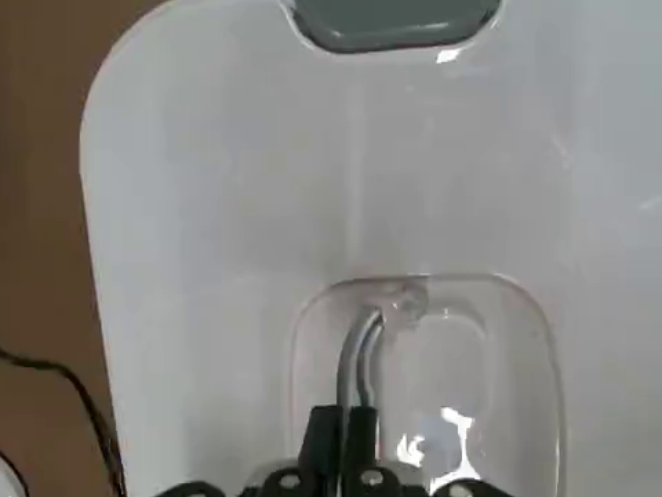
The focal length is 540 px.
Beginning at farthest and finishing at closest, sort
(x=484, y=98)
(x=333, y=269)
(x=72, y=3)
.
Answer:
(x=72, y=3)
(x=333, y=269)
(x=484, y=98)

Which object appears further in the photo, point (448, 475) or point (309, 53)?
point (448, 475)

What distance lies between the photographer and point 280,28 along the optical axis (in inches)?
6.27

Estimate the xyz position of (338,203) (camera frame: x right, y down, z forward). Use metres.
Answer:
(0.003, -0.015, 0.175)

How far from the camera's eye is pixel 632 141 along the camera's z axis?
0.506ft

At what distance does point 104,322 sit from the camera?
175 mm

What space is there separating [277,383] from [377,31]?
0.386 feet

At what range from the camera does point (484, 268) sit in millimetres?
178

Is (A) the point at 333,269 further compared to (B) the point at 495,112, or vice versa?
(A) the point at 333,269

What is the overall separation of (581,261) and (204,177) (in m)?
0.125

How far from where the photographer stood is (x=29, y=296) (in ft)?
1.294

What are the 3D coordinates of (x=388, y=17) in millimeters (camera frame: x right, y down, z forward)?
(17, -67, 153)

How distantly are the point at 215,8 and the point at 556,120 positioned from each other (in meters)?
0.108

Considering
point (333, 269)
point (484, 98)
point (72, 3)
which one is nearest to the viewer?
point (484, 98)

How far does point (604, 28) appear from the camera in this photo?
14.5 cm

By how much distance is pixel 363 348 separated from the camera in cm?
17.6

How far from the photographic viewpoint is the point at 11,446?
420 millimetres

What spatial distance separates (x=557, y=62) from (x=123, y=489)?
430mm

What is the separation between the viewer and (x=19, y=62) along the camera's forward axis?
1.183 feet

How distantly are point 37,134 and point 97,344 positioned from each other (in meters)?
0.151

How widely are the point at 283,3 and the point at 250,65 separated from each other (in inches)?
0.81

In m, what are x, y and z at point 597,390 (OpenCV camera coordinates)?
(0.090, 0.048, 0.174)

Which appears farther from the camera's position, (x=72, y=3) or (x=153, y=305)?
(x=72, y=3)
